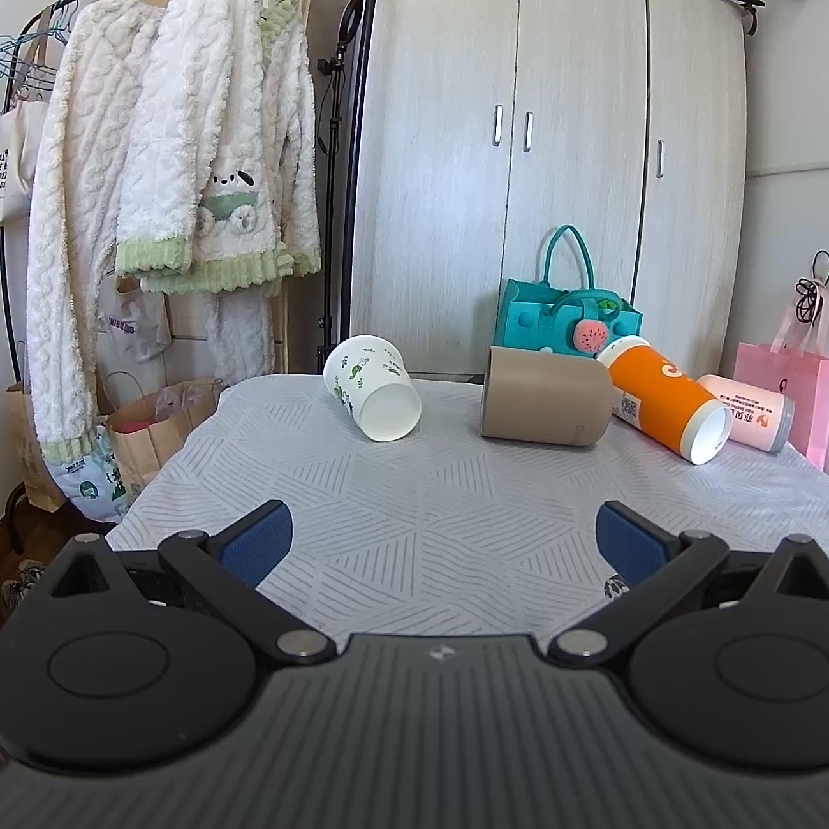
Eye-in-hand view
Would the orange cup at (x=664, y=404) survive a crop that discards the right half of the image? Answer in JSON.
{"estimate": "no"}
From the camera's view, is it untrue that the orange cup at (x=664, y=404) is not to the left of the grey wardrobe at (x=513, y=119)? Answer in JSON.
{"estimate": "no"}
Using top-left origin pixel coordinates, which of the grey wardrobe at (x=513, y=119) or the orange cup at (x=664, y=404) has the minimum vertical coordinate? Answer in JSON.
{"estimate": "the grey wardrobe"}
